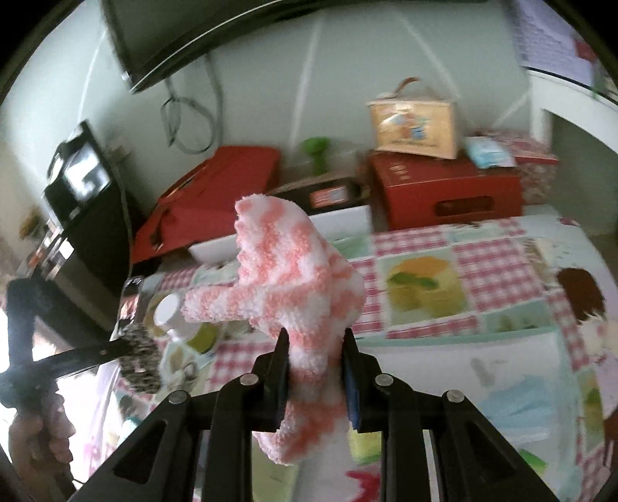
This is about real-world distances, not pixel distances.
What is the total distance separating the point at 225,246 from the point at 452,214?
19.08 inches

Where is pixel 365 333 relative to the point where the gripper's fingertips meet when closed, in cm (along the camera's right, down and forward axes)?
(6.4, 3.9, 15.6)

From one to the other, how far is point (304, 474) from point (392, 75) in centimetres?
79.8

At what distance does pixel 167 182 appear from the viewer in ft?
2.26

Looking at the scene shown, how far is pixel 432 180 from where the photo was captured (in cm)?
40.0

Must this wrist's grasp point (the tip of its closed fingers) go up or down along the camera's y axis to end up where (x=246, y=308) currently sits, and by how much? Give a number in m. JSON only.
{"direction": "up", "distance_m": 0.021}

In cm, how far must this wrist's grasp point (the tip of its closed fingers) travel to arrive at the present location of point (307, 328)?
4.5

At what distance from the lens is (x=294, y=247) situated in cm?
10.1

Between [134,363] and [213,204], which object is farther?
[213,204]

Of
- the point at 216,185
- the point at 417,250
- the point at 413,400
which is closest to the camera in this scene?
the point at 413,400

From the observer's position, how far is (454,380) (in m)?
0.21

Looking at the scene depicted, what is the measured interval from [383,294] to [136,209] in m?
0.85

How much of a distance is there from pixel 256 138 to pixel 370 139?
12.97 inches

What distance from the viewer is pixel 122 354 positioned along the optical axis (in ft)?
0.60

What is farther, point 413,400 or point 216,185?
point 216,185

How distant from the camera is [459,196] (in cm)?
39.7

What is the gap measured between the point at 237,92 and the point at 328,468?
805mm

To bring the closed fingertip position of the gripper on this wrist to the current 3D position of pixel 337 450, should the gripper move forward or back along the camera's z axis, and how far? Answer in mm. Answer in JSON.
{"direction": "forward", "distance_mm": 65}

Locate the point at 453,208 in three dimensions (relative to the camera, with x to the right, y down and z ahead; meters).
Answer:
(0.286, -0.130, 0.411)

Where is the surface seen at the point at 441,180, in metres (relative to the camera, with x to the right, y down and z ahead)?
(0.253, -0.182, 0.394)

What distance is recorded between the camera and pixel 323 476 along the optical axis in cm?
17.7

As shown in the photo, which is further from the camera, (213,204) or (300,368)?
(213,204)

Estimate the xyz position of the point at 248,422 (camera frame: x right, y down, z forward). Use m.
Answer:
(-0.021, 0.047, 0.062)

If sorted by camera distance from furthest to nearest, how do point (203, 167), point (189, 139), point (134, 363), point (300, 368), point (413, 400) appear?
point (189, 139) → point (203, 167) → point (134, 363) → point (300, 368) → point (413, 400)

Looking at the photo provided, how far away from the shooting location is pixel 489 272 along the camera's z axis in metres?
0.28

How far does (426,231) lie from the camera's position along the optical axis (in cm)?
36.6

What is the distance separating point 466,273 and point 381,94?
0.47 metres
